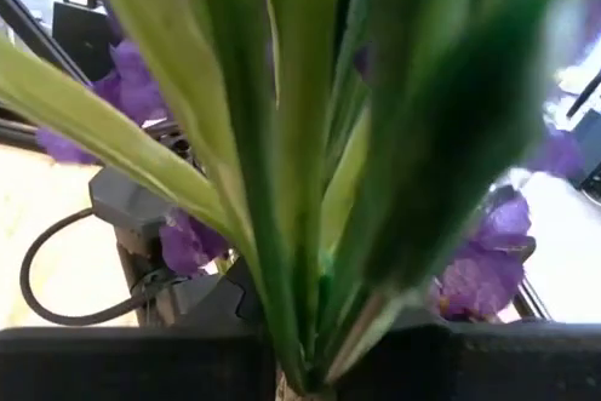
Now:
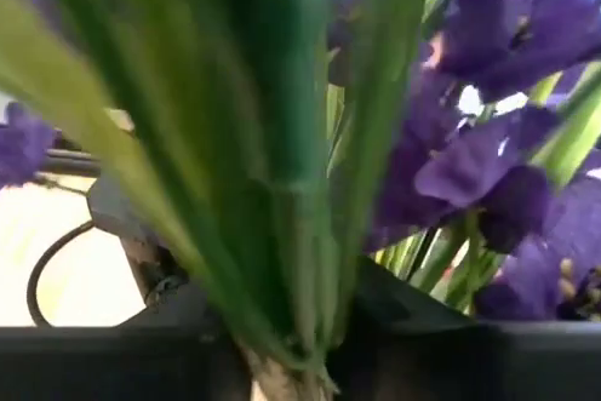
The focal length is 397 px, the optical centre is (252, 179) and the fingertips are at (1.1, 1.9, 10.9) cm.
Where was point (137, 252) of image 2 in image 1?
[131, 243]
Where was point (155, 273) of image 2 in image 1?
[145, 265]
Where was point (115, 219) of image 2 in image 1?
[116, 211]
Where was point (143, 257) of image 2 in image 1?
[136, 249]
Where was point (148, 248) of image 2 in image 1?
[142, 241]
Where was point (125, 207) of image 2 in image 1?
[128, 201]
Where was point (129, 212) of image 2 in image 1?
[131, 206]
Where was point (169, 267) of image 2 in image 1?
[156, 260]
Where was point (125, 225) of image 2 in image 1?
[125, 218]
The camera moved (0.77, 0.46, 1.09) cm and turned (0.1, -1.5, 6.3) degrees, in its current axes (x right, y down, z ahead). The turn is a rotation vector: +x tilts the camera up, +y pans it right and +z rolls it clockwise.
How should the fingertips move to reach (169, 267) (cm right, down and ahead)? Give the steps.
In image 1: (156, 260)
Lens distortion: small
Corrected for the turn = (156, 260) rotated by (-0.1, 1.5, -6.3) degrees = (176, 270)
Parallax in x = 176 - 169 = 7 px, too small to triangulate
Estimated depth ~ 28.2 cm
Right of the camera = (x - centre x) * depth / focal length = (169 - 252) * 28.2 / 397 = -5.9 cm
Down from the camera = (y - centre y) * depth / focal length = (267 - 179) * 28.2 / 397 = 6.3 cm
Offset = (right, down, depth) - fingertips = (-5.9, 6.3, 28.2) - (1.1, 1.9, 10.9) = (-7.0, 4.4, 17.3) cm
Between the fingers? no
